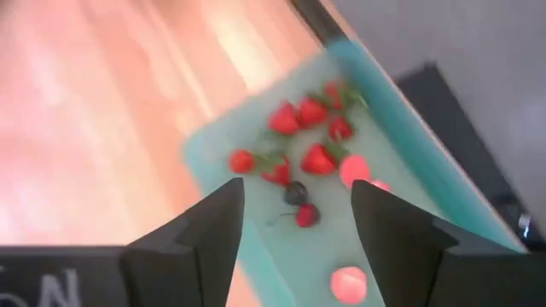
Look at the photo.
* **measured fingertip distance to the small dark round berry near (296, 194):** 162 millimeters
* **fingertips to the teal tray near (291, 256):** 181 millimeters
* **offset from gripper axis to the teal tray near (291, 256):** 8 millimeters right, 134 millimeters down
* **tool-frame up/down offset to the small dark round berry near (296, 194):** 77 millimeters down
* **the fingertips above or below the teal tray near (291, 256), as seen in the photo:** above
